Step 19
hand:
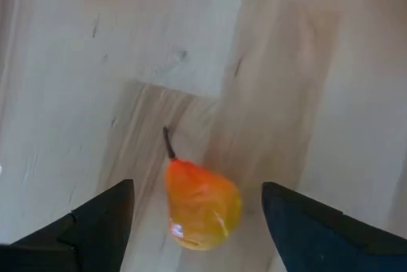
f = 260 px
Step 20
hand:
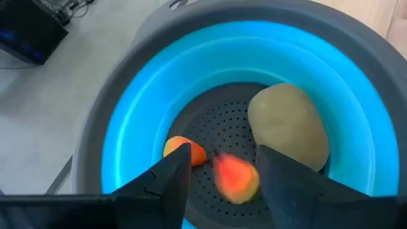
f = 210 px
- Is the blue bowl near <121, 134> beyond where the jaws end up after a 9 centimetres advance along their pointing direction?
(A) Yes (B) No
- B
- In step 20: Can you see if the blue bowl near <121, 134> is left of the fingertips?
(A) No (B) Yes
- B
